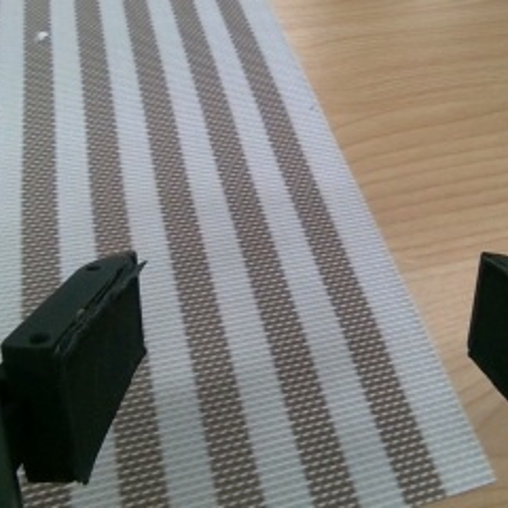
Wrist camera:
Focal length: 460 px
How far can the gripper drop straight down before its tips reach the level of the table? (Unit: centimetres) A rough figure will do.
3 cm
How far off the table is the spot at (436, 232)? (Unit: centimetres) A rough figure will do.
0 cm
